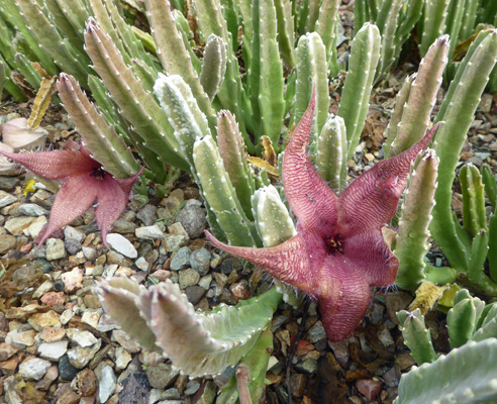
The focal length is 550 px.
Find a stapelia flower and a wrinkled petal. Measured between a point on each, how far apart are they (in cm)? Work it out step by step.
Stapelia flower: at (334, 233), depth ≈ 47.6 cm
Wrinkled petal: at (307, 182), depth ≈ 46.0 cm
Gap in the image plane ≈ 5.1 cm
Depth gap = 47.6 - 46.0 = 1.6 cm
Straight-line distance = sqrt(gap in the image plane^2 + depth gap^2) = sqrt(5.1^2 + 1.6^2) = 5.3 cm
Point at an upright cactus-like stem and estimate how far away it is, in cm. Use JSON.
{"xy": [133, 97], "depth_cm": 51.0}
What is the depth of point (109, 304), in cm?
35.6
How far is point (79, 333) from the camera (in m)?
0.52
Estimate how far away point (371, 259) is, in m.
0.45
